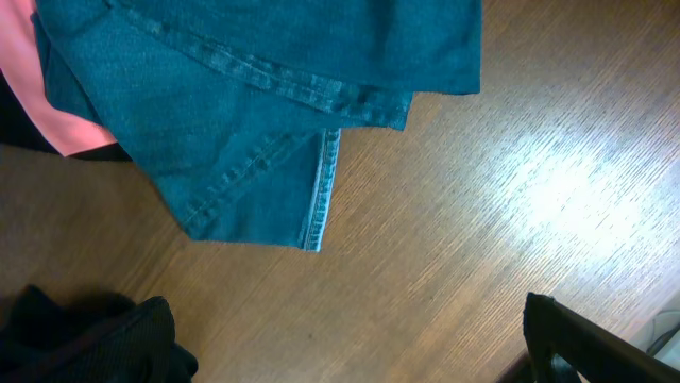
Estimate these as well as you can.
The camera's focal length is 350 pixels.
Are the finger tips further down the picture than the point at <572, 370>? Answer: No.
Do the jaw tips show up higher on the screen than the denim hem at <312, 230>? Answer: No.
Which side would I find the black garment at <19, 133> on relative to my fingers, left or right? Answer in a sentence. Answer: The black garment at <19, 133> is positioned to the gripper's left.
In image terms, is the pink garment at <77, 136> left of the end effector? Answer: yes
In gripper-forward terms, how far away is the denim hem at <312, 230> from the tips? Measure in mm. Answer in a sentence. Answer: The denim hem at <312, 230> lies ahead of the gripper tips, along the gripper axis, by 178 millimetres.
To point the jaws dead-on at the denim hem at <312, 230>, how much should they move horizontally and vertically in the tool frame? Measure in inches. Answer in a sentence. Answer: Aligning the claw with the denim hem at <312, 230> in the gripper frame takes 0.8 inches to the left and 3.1 inches down.
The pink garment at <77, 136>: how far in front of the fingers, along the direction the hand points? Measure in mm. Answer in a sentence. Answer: Counting only the direction the gripper points, the pink garment at <77, 136> is ahead of the jaw tips by 159 millimetres.
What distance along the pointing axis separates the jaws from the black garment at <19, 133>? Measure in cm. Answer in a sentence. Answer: The forward offset of the black garment at <19, 133> from the gripper's fingertips along the gripper's pointing direction is 15.9 centimetres.
